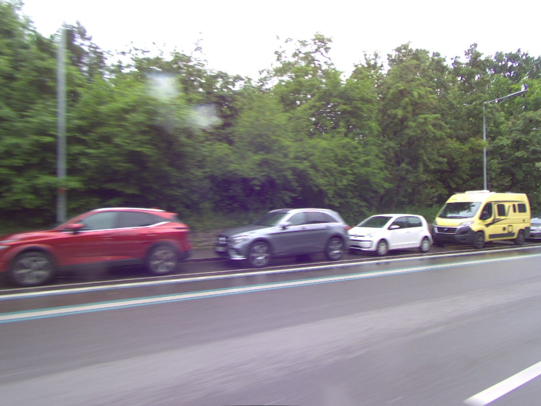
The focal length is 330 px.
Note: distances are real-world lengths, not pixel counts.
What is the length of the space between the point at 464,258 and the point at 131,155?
36.6 feet

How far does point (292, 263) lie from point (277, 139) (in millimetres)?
5462

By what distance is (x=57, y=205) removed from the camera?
10125 millimetres

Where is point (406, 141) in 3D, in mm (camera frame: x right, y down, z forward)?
(7843, -3396, 19418)

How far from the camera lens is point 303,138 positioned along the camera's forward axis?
14097 millimetres

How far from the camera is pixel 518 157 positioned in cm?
2759

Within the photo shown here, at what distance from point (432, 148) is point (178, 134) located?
58.0ft

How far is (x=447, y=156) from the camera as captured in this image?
2142 centimetres

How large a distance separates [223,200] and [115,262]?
8153mm

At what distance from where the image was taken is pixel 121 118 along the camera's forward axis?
409 inches

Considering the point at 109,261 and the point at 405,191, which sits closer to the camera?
the point at 109,261

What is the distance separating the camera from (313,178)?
15.2 meters

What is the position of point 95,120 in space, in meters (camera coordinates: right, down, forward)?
(-5.94, -2.66, 11.15)

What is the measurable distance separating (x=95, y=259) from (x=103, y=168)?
4.73 m

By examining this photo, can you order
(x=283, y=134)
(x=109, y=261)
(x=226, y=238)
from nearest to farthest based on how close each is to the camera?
(x=109, y=261) → (x=226, y=238) → (x=283, y=134)

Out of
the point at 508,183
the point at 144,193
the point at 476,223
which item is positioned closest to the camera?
the point at 144,193

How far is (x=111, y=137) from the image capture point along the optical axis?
10.4 m

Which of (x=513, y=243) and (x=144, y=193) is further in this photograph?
(x=513, y=243)

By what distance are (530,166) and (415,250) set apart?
1830cm

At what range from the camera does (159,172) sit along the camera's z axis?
11621 mm

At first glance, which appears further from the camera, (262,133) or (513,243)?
(513,243)

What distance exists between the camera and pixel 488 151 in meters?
22.7

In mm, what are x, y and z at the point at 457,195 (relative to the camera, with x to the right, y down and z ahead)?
(8968, -330, 16178)
